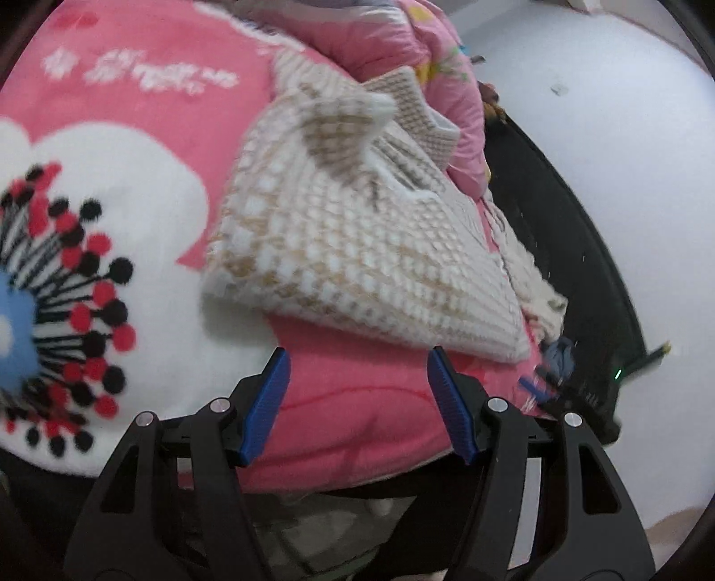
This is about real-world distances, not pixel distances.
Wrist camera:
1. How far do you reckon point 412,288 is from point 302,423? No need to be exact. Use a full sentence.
The direct distance between point 412,288 and point 302,423 works out to 10 cm.
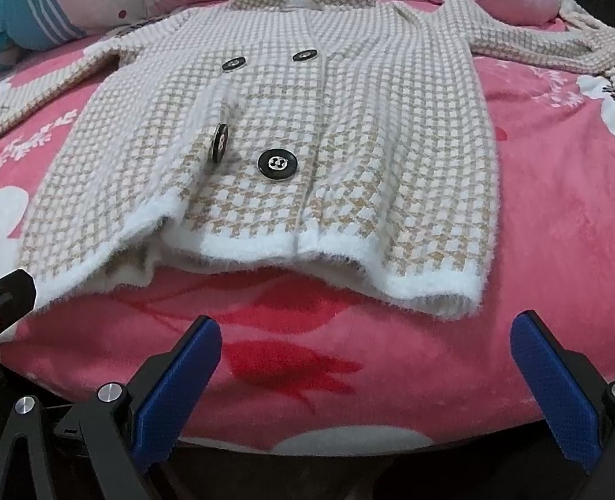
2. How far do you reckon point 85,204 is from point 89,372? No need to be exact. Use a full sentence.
The direct distance between point 85,204 and point 89,372 works out to 12 cm.
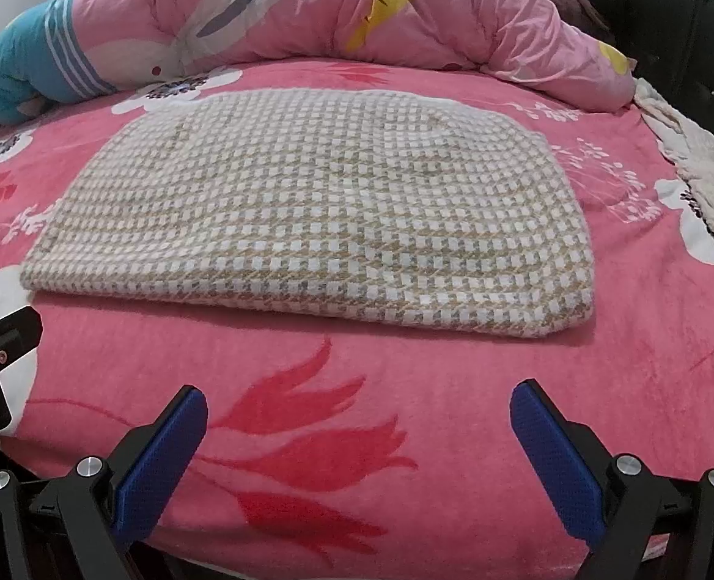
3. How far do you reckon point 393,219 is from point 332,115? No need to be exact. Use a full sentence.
The direct distance between point 393,219 and point 332,115 works out to 14 cm.
